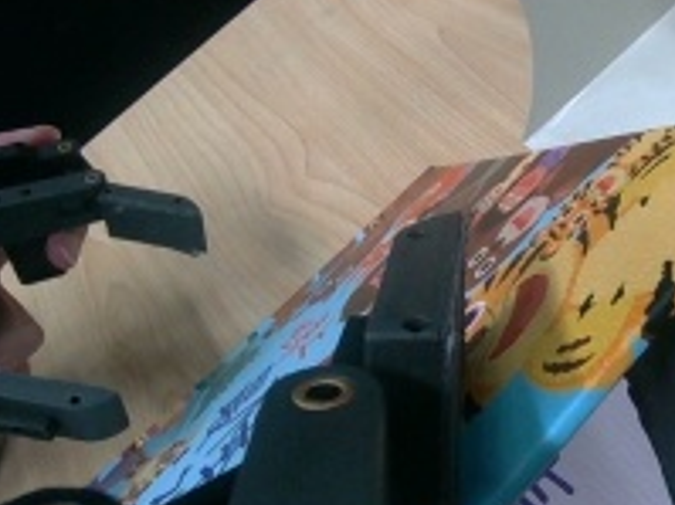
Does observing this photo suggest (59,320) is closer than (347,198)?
No

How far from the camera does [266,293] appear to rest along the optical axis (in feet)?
1.19

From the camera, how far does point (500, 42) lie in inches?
14.76

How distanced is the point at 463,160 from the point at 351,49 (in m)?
0.14

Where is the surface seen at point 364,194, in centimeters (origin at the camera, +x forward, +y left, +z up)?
(36.3, -1.4, 2.8)

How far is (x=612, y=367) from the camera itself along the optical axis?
0.08 m

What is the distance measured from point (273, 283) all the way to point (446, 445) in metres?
0.29

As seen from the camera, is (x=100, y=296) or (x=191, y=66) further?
(x=191, y=66)

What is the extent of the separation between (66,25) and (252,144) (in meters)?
0.69

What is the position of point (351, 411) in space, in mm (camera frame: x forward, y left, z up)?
(71, -2, -15)

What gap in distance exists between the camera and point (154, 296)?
1.339ft

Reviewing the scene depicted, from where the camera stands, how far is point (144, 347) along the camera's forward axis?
0.39m

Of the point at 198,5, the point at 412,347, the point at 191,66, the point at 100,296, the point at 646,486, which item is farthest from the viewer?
the point at 198,5

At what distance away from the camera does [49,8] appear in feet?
3.29

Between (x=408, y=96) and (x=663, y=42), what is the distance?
0.13m

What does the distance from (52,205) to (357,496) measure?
10.71 inches

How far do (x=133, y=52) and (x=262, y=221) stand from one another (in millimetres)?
762

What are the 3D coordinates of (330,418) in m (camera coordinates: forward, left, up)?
(0.070, 0.000, -0.016)

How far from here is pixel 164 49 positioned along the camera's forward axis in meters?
1.09

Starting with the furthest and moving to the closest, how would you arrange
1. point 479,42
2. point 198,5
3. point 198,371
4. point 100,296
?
point 198,5
point 100,296
point 479,42
point 198,371

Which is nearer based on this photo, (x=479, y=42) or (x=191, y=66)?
(x=479, y=42)

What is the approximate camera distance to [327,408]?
72mm

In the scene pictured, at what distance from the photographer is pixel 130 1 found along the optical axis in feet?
3.41
